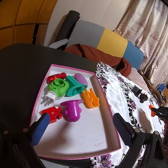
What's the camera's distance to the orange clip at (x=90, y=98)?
21.9 cm
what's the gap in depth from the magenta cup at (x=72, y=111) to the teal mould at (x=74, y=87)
5.4 cm
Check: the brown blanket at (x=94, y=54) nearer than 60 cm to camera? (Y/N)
N
